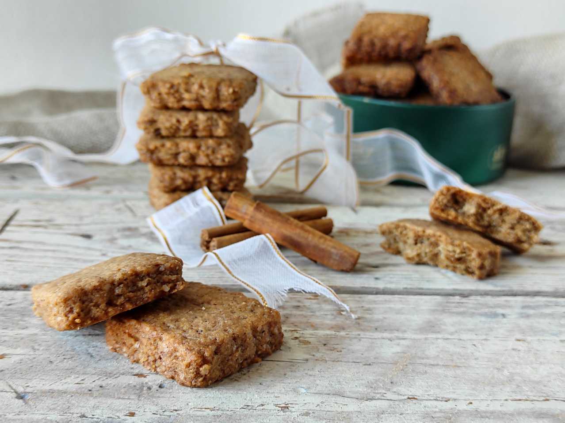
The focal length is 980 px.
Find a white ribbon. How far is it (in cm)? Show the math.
Location: (234, 257)
Opposite edges: (158, 211), (349, 311)
Size in pixels = √((349 - 158)² + (311 - 211)²) = 216 px
Physical size ≈ 9.8 cm
Distance = focal length · physical size / size in pixels = 980 · 9.8 / 216 = 44.5 cm
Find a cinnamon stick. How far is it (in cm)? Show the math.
Location: (292, 233)
Opposite edges: (227, 203), (356, 264)
Size in pixels = √((356 - 227)² + (264 - 203)²) = 143 px
Physical size ≈ 6.7 cm
Distance = focal length · physical size / size in pixels = 980 · 6.7 / 143 = 45.9 cm
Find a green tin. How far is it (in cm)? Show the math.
Location: (446, 131)
Opposite edges: (341, 99), (509, 146)
Size in pixels = √((509 - 341)² + (146 - 99)²) = 174 px
Physical size ≈ 10.1 cm
Distance = focal length · physical size / size in pixels = 980 · 10.1 / 174 = 56.9 cm
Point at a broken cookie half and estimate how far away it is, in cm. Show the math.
Location: (442, 246)
Opposite edges: (378, 229), (499, 262)
Size in pixels = √((499 - 378)² + (262 - 229)²) = 125 px
Physical size ≈ 5.7 cm
Distance = focal length · physical size / size in pixels = 980 · 5.7 / 125 = 44.7 cm
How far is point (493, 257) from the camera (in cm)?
43.9
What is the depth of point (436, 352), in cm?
38.5
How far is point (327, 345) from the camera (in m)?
0.388
